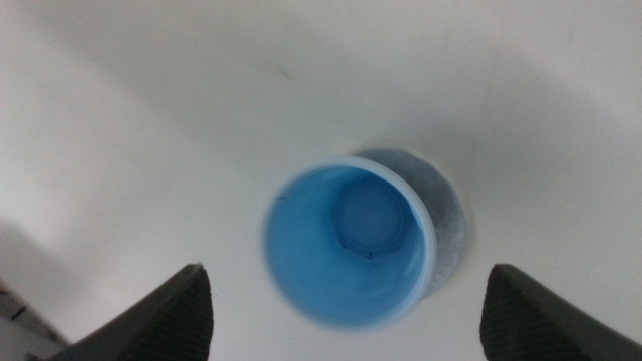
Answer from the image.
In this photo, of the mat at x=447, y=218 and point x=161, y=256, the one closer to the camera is the mat at x=447, y=218.
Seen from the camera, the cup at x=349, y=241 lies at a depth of 10.0 in.
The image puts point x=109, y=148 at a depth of 11.3 in.
